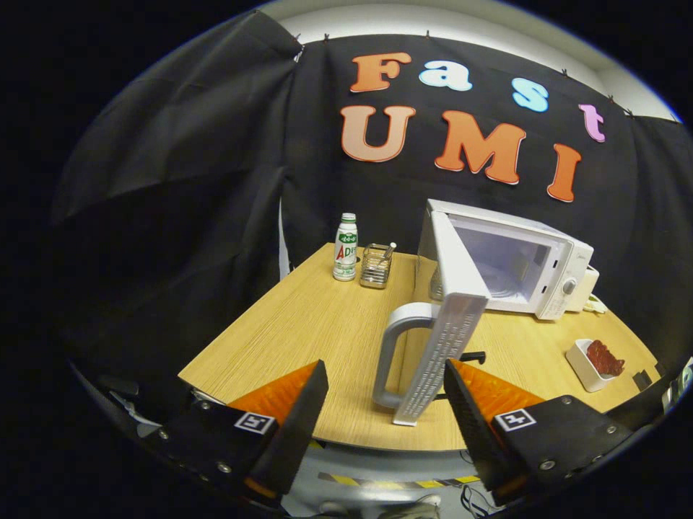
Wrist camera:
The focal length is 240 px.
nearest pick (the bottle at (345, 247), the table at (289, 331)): the table
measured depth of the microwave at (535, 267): 16.5 in
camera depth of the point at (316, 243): 39.9 in
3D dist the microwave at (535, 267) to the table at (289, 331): 22.0 in
